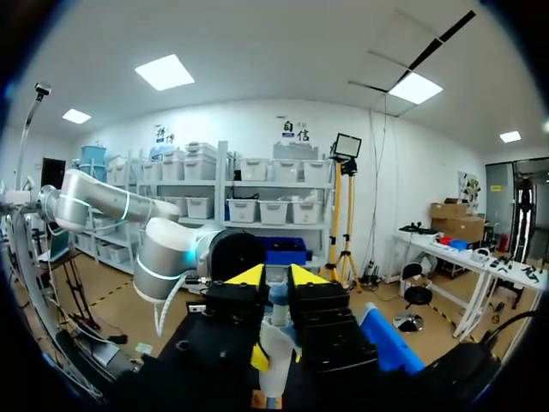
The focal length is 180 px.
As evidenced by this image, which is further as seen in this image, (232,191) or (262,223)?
(232,191)

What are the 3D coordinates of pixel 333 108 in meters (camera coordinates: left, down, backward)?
(-0.808, -1.351, -2.329)

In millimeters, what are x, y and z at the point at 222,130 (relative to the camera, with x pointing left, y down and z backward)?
(777, -987, -2316)

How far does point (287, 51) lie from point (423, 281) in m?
2.938

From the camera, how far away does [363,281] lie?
7.424ft

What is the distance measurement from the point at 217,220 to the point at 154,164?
42.38 inches

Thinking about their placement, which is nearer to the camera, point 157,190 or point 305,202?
point 305,202

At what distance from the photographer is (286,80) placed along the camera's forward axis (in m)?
1.859

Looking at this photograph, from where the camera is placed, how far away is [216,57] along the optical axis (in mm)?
1372

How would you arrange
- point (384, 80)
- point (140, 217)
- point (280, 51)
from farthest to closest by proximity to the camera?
point (384, 80)
point (280, 51)
point (140, 217)

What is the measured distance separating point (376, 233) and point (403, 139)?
5.358ft

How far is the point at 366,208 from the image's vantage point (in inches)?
92.33

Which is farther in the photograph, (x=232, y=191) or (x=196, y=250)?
(x=232, y=191)

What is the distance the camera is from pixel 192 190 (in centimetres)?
224.9

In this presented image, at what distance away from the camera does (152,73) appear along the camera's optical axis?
4.278 feet

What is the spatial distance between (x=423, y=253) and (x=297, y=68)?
3.358 meters

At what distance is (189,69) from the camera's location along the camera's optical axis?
1490mm

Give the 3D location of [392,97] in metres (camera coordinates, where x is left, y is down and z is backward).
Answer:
(-1.594, -1.440, -1.847)

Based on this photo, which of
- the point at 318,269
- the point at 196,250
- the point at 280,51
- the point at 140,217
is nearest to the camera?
the point at 196,250

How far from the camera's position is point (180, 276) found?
294mm

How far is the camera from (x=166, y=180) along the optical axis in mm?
1827

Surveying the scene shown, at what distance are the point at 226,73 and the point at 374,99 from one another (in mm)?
2013

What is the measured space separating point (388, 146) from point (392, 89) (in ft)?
3.122
